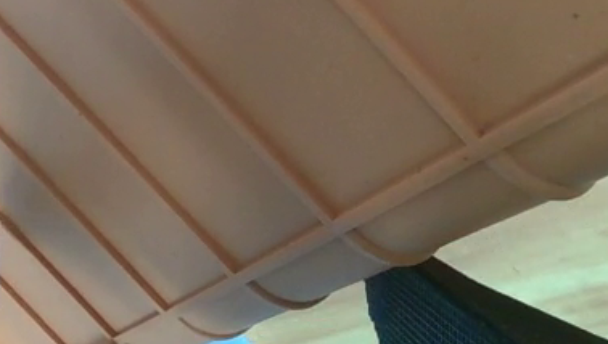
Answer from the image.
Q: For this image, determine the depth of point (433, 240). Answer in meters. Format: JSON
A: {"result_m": 0.106}
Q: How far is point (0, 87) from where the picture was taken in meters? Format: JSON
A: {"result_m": 0.122}
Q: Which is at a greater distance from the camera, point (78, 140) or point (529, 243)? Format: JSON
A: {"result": "point (529, 243)"}
